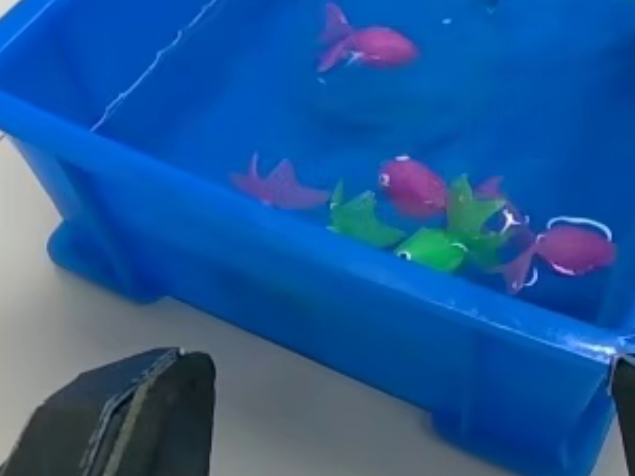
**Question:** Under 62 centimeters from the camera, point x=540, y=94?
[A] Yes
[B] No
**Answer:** A

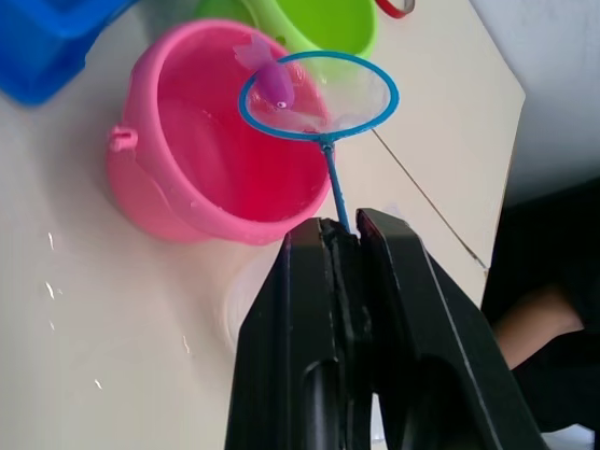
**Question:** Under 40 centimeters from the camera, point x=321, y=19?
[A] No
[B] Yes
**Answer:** B

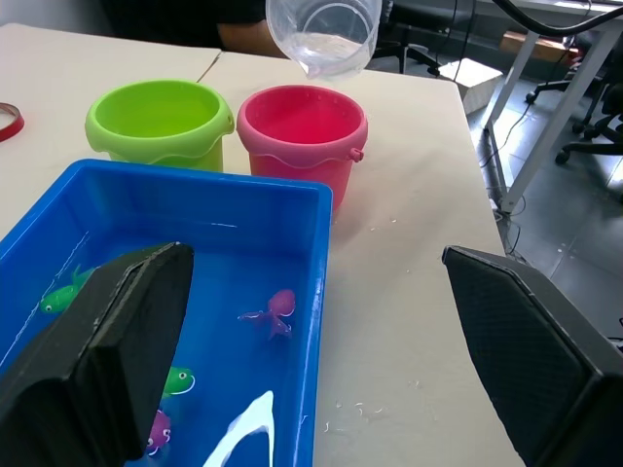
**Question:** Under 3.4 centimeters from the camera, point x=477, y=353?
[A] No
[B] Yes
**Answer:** A

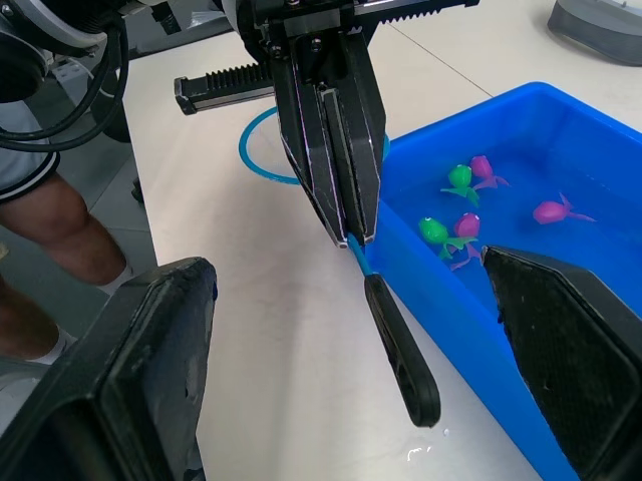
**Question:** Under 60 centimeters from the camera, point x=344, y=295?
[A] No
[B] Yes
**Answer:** B

